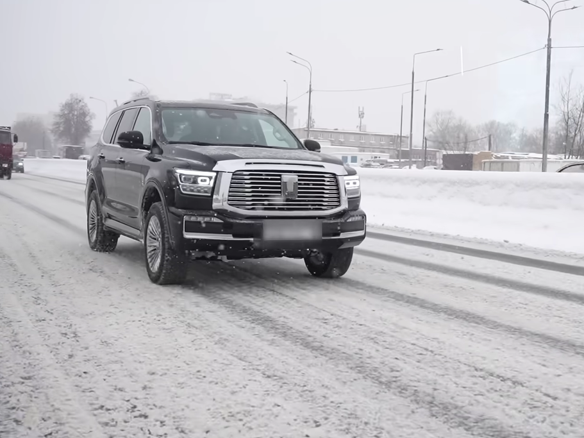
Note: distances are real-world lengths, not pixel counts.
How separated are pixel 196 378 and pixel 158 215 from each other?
283 cm

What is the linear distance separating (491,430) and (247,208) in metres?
3.34

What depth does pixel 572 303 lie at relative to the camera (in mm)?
5752

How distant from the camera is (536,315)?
17.2ft

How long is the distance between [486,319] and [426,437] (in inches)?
94.9

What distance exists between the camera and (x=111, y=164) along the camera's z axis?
8171 millimetres

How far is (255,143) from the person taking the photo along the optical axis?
23.4 feet

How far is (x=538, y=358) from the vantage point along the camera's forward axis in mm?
4036

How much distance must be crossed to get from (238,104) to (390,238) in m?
4.28

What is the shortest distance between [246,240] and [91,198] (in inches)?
161

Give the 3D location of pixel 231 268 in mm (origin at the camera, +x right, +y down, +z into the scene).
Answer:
(-667, 549, 7419)

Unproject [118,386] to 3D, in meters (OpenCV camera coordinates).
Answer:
(-0.91, 0.88, 3.53)

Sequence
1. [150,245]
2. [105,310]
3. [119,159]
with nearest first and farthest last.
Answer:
[105,310] < [150,245] < [119,159]

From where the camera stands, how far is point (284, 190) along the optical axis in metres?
5.94

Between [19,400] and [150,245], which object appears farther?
[150,245]

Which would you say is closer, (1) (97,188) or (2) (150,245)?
(2) (150,245)

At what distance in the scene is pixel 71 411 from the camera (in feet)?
10.5

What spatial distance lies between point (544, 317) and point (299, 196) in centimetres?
232

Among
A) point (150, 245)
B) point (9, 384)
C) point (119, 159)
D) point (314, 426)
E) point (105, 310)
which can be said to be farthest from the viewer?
point (119, 159)

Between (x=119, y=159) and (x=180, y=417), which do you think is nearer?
(x=180, y=417)

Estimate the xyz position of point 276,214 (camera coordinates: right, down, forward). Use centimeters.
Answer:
(-13, -4, 589)

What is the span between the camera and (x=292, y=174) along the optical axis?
5.98 metres

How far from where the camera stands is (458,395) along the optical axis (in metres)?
3.37
